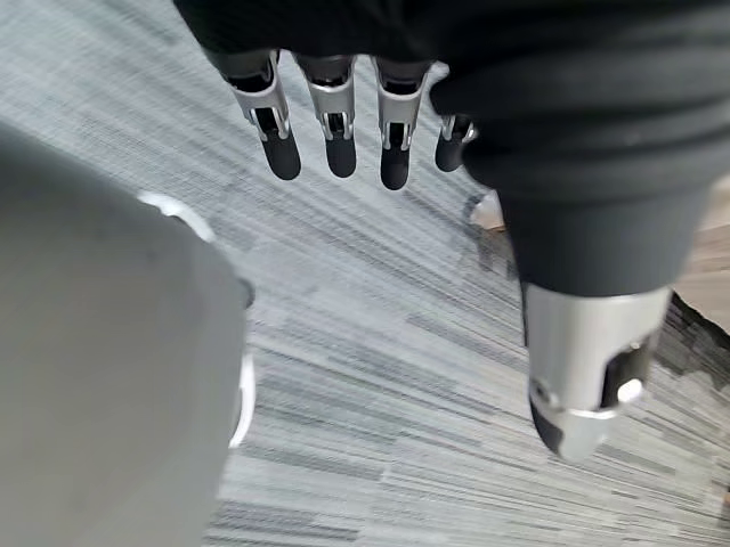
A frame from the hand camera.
The point at column 35, row 70 lies at roughly 51 centimetres from the camera.
From where the picture was taken, the point at column 435, row 298 is about 83 centimetres away.
In the real scene, the point at column 9, row 222 and the point at column 118, row 283 are separated by 4 centimetres, point to point.
The camera sees the point at column 43, row 55 at a depth of 51 centimetres.
